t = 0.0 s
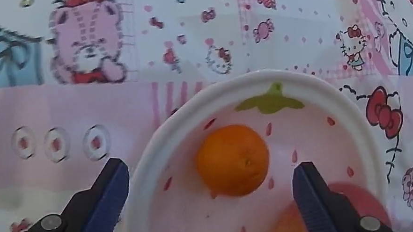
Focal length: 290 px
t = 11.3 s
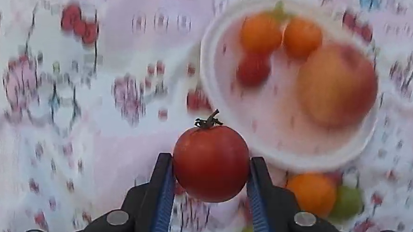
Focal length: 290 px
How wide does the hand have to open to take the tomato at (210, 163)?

approximately 3.2 cm

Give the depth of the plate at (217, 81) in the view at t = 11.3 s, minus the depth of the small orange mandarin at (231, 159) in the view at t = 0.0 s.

10.9 cm

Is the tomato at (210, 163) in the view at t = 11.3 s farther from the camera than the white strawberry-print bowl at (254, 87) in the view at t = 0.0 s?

no

